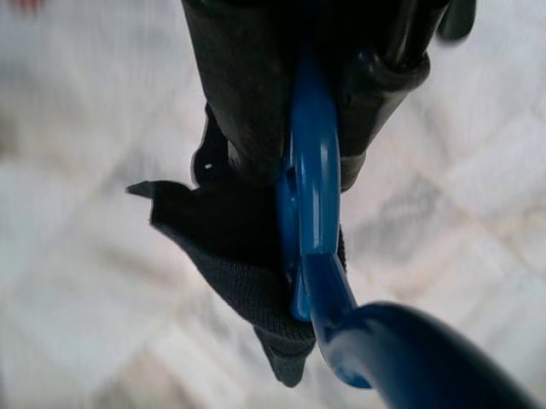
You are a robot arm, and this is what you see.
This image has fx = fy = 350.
Guess how far the point at (461,287) is from the lens. No need to be exact. Don't use digits.
Answer:
Seven hundred forty millimetres
Depth-wise, how much farther is the point at (528,101) than the point at (326,107)? No need to be exact. Don't use digits.
Answer:
Five hundred seventy-three millimetres
Could you estimate how far the point at (301,250) is from the camera? No need to be exact. Don't use digits.
Answer:
Seventy-four millimetres
Between the point at (528,101) and the point at (286,72), what's the distance? No need to be exact. Don't use digits.
Answer:
Seven hundred fifty-nine millimetres
